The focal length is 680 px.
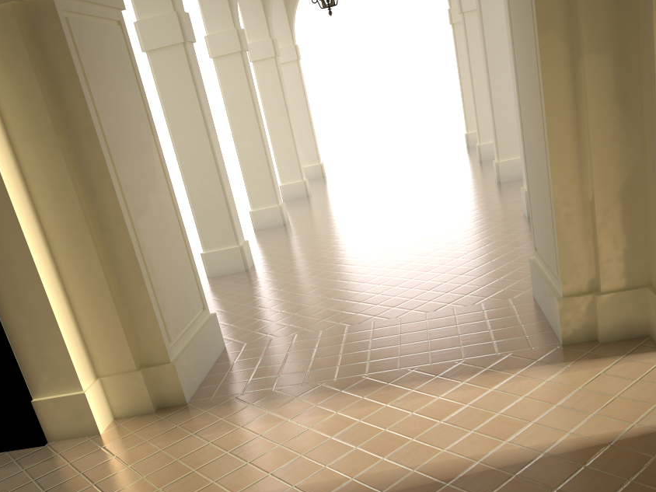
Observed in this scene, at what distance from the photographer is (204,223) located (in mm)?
11450

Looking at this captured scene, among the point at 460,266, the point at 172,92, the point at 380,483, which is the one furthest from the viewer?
the point at 172,92

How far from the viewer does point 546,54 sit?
213 inches

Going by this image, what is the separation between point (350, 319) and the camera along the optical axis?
7.81 m

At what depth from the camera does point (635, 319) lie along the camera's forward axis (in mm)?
5654

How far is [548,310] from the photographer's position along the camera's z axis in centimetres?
638

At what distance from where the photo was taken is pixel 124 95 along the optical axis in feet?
22.0

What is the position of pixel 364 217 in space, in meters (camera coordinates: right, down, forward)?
(0.73, -0.56, 14.05)

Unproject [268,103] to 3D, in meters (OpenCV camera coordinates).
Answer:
(-1.53, -3.63, 18.54)

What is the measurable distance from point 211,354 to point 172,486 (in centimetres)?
253

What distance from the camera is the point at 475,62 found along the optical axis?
699 inches

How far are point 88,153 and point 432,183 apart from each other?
11.4 metres

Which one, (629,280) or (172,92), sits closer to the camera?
(629,280)

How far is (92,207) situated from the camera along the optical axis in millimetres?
6086

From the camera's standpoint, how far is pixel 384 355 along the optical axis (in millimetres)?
6514

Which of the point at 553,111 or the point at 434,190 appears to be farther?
the point at 434,190

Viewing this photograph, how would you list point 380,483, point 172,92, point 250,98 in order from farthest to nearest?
point 250,98 > point 172,92 > point 380,483

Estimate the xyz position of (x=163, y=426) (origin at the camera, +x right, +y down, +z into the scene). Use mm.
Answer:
(-1482, 1611, 5987)

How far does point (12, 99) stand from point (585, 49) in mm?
4503

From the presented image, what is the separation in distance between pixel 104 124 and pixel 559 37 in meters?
3.76

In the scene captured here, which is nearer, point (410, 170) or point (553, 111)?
point (553, 111)

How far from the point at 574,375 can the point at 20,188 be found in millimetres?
4791

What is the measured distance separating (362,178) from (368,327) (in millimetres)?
13099
